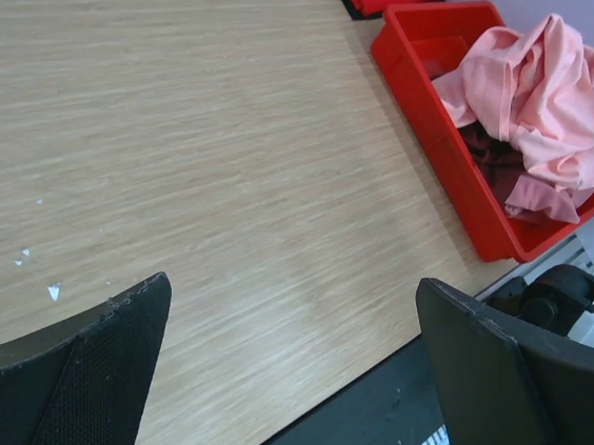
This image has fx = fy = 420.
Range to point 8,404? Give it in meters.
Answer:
0.066m
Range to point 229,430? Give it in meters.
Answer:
0.406m
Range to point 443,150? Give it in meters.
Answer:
0.620m
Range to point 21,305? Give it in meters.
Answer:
0.370m
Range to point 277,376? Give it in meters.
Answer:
0.445m
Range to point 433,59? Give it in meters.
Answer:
0.738m
